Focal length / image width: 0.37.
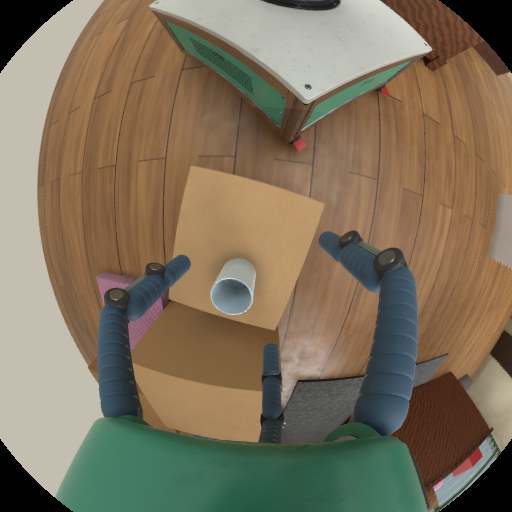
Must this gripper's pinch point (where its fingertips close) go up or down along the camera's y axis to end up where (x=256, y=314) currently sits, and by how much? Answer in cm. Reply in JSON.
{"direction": "down", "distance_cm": 10.8}

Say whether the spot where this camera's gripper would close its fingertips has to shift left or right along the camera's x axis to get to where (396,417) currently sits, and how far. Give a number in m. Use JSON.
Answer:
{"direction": "right", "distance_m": 0.030}

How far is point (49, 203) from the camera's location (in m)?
0.58

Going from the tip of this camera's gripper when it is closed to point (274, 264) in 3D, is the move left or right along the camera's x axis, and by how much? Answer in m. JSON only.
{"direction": "right", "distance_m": 0.035}

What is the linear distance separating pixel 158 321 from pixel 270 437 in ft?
1.95

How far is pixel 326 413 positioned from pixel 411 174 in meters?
1.46

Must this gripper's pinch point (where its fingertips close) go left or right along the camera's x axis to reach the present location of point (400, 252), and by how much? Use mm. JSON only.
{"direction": "right", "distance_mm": 56}

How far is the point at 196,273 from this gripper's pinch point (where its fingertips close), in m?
0.28

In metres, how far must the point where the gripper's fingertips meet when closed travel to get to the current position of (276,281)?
0.24

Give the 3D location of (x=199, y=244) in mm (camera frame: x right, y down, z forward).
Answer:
(-119, -24, 387)

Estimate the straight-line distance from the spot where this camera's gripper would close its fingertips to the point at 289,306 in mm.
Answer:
547

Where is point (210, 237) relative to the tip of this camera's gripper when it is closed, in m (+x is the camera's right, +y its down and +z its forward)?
(-0.097, -0.068, 0.216)

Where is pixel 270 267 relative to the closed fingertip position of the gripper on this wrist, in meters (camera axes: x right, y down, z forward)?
(0.027, -0.006, 0.231)

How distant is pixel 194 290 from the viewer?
42.2 cm

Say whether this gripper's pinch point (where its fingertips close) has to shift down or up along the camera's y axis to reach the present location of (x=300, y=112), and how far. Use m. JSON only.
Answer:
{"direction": "up", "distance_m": 0.276}

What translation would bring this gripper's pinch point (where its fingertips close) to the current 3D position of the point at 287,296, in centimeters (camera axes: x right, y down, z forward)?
(6.7, 6.1, 25.0)

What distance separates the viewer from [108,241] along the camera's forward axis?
631 mm

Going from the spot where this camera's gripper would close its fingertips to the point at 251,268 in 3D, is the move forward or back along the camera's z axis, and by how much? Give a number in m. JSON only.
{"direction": "forward", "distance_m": 0.209}

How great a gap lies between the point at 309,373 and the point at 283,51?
1133mm

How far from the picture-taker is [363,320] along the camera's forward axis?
687 millimetres
